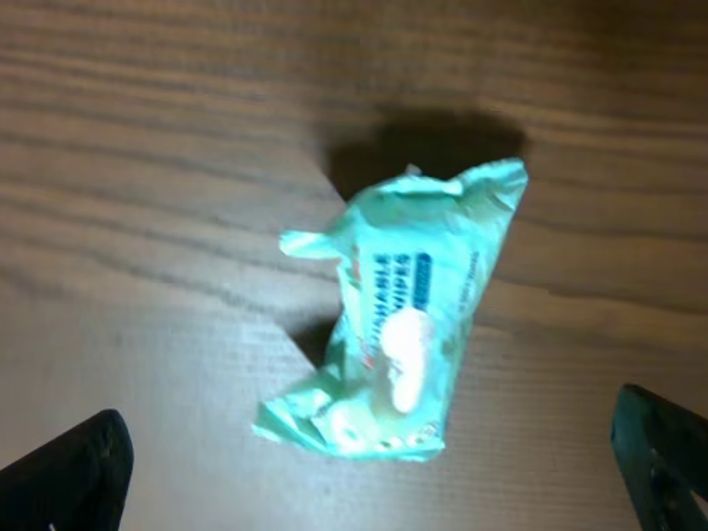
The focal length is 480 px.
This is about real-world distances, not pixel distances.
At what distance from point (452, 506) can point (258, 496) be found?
0.307 feet

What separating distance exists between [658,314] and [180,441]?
21.3cm

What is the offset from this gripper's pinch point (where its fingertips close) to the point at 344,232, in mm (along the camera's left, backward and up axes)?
(3, -45, 44)

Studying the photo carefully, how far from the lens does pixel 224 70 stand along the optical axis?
16.0 cm

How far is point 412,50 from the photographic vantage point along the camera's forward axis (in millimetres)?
156

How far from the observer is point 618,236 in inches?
6.95

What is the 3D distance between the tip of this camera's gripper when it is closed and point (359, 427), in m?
0.078

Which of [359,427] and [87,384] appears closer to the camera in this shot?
[359,427]

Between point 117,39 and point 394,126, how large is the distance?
97mm

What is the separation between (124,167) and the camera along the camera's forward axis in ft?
0.571

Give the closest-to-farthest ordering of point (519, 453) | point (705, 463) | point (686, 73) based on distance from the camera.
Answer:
point (705, 463)
point (686, 73)
point (519, 453)

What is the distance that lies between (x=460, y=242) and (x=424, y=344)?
1.37 inches

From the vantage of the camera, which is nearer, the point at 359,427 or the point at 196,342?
the point at 359,427

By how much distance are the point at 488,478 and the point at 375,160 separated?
0.514ft

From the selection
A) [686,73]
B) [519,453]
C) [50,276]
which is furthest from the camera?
[519,453]

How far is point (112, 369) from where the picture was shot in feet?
0.681

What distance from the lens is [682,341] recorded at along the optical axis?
0.629 ft

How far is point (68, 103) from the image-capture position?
0.547 ft

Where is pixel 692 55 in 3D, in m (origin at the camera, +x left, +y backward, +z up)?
(-0.110, -0.153, 0.068)

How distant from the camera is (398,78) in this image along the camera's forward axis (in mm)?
160

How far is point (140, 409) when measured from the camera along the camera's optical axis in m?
0.215

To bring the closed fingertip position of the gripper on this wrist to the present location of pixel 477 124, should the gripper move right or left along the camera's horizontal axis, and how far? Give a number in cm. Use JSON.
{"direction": "right", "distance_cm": 4.2}

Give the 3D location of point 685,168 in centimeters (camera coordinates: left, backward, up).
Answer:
(-11.7, -16.6, 3.4)

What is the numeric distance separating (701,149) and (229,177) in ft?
0.546

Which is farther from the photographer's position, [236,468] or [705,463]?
[236,468]

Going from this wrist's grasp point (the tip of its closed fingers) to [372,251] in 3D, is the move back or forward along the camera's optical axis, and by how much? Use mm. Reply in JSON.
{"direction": "forward", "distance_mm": 44}

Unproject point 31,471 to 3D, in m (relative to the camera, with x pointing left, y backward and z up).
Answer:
(0.048, -0.071, -0.031)
